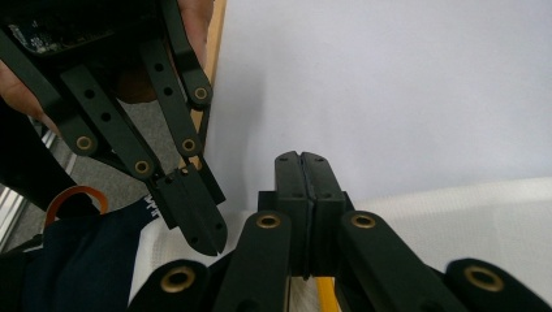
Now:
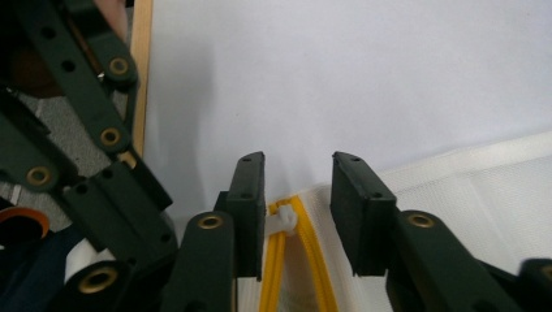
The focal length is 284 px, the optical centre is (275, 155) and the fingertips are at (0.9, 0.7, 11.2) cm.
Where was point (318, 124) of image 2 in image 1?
[350, 151]
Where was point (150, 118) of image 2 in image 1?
[210, 129]
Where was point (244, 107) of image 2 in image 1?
[288, 129]
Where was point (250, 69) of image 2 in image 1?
[297, 98]
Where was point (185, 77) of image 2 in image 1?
[242, 98]
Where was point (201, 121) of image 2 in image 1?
[251, 137]
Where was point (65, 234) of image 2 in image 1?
[122, 212]
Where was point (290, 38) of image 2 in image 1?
[335, 74]
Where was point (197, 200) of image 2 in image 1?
[239, 200]
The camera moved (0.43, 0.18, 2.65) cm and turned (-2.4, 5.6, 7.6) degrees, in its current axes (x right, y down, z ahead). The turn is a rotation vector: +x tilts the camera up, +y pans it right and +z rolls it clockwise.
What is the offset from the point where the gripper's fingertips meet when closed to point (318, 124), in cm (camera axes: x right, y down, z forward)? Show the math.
Same point in image 1: (350, 151)
Lens distortion: small
Corrected for the turn = (350, 151) rotated by (2.4, -5.6, -7.6) degrees = (319, 131)
Shift in y = 131 - 124 = 7 px, too small to triangulate
Depth ≈ 13.7 cm
Right of the camera = (x - centre x) × depth / focal length = (318 - 275) × 13.7 / 284 = 2.1 cm
Down from the camera = (y - centre y) × depth / focal length = (124 - 155) × 13.7 / 284 = -1.5 cm
From the fingertips = (right, down, depth) - fingertips = (2.1, -1.5, 13.7) - (0.9, 0.7, 11.2) = (1.2, -2.2, 2.5) cm
Would the fingertips close on that exact spot? no
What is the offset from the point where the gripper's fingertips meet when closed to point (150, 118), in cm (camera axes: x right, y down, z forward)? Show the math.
Same point in image 1: (210, 129)
Lens distortion: small
Corrected for the turn = (210, 129) rotated by (2.4, -5.6, -7.6) degrees = (176, 127)
Shift in x = 176 - 150 = 26 px
Pixels from centre = 176 - 275 = -99 px
Depth = (focal length × move right - pixels from centre × move ahead) / shift = (284 × 0.43 - (-99) × 2.65) / 26 = (122.12 - (-262.35)) / 26 = 384.47 / 26 = 14.8 cm
Right of the camera = (x - centre x) × depth / focal length = (150 - 275) × 14.8 / 284 = -6.5 cm
Down from the camera = (y - centre y) × depth / focal length = (118 - 155) × 14.8 / 284 = -1.9 cm
From the fingertips = (right, down, depth) - fingertips = (-6.5, -1.9, 14.8) - (0.9, 0.7, 11.2) = (-7.4, -2.6, 3.6) cm
Would the fingertips close on that exact spot? no
